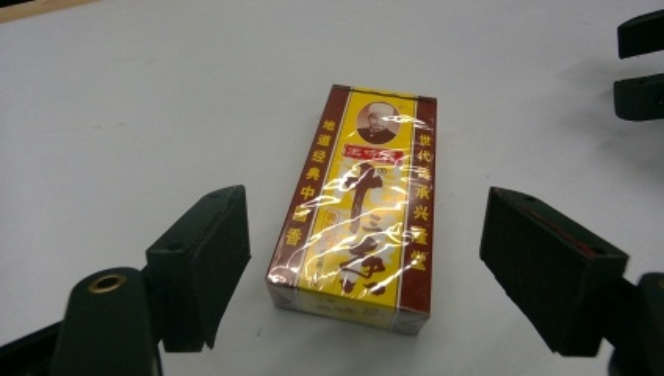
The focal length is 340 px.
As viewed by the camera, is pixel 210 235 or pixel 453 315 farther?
pixel 453 315

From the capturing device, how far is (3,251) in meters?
0.151

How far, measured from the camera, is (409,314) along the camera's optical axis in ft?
0.381

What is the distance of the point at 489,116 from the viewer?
212mm

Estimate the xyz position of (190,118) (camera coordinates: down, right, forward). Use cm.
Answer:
(-4.3, -8.7, 20.7)

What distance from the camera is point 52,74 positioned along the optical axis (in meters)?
0.234

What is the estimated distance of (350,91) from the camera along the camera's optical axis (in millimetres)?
187

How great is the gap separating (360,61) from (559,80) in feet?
0.460

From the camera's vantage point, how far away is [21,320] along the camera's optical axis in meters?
0.133

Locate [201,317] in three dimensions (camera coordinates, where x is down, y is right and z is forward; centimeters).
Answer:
(2.6, -2.6, 6.8)

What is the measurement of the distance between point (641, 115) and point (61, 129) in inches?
12.85

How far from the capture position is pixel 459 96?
0.735 ft

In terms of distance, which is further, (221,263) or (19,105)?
(19,105)

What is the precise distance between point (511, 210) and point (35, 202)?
21.0 centimetres

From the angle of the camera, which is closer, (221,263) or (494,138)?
(221,263)

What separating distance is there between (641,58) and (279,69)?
0.886 ft

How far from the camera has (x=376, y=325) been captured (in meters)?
0.131
